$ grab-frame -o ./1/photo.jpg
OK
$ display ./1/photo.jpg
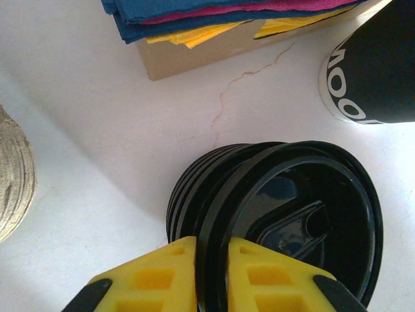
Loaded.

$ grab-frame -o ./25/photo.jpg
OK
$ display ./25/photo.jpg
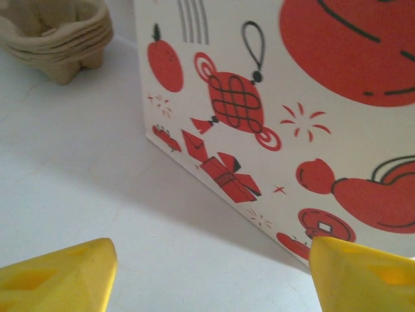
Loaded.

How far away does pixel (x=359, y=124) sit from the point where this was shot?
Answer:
Measured from the camera, pixel (x=359, y=124) is 3.8 in away.
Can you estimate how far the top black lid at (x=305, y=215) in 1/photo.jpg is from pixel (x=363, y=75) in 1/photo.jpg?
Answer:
The actual distance between pixel (x=363, y=75) in 1/photo.jpg and the top black lid at (x=305, y=215) in 1/photo.jpg is close to 3.6 in.
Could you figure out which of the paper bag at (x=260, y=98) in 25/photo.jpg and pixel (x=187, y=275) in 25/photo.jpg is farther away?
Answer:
Of the pair the paper bag at (x=260, y=98) in 25/photo.jpg and pixel (x=187, y=275) in 25/photo.jpg, the one farther out is pixel (x=187, y=275) in 25/photo.jpg.
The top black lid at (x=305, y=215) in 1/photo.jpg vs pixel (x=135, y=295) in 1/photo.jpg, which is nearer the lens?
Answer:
For the top black lid at (x=305, y=215) in 1/photo.jpg versus pixel (x=135, y=295) in 1/photo.jpg, closer to the camera is pixel (x=135, y=295) in 1/photo.jpg.
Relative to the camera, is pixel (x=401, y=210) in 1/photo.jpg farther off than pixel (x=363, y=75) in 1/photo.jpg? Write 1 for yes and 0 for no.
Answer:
1
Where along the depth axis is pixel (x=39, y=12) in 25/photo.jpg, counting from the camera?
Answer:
Looking through the camera, pixel (x=39, y=12) in 25/photo.jpg is about 10.9 in away.
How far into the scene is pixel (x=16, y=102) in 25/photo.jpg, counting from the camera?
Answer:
From the lens, pixel (x=16, y=102) in 25/photo.jpg is about 10.5 in away.
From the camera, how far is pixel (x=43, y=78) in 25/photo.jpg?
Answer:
Pixel (x=43, y=78) in 25/photo.jpg has a depth from the camera of 11.4 in.
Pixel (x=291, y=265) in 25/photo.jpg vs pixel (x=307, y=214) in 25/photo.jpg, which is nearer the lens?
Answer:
Looking at pixel (x=291, y=265) in 25/photo.jpg and pixel (x=307, y=214) in 25/photo.jpg, the camera sits closer to pixel (x=307, y=214) in 25/photo.jpg.
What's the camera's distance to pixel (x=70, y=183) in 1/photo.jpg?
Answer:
Looking through the camera, pixel (x=70, y=183) in 1/photo.jpg is about 6.3 in away.
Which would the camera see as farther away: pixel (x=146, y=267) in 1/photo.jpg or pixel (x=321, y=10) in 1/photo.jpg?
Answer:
Between pixel (x=321, y=10) in 1/photo.jpg and pixel (x=146, y=267) in 1/photo.jpg, the one that lies farther from the camera is pixel (x=321, y=10) in 1/photo.jpg.
